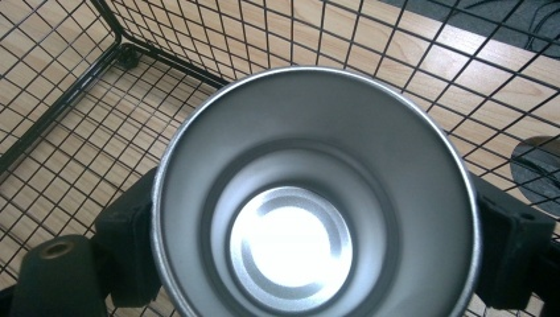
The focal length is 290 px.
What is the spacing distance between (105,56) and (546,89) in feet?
0.972

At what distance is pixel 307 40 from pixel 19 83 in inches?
8.12

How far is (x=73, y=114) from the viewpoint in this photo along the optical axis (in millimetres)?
189

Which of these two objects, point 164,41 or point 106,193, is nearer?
point 106,193

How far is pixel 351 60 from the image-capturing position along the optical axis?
200mm

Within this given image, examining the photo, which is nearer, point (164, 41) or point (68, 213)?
point (68, 213)

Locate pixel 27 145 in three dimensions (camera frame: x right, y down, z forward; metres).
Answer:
(-0.159, -0.008, 0.180)

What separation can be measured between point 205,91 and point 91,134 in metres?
0.077

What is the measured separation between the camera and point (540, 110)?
0.180m

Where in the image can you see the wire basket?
[60,99]

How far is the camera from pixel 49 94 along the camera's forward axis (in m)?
0.196

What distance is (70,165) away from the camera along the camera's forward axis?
176 millimetres

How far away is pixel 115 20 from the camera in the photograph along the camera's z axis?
0.192 meters

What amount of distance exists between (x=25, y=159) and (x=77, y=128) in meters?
0.034

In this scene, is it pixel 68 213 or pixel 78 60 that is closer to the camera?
pixel 68 213

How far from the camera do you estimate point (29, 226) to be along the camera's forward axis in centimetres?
16.3

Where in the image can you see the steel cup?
(311,198)

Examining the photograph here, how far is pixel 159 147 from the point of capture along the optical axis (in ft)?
0.584

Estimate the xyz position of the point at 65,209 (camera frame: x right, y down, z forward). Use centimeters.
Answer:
(-12.5, 3.0, 16.6)
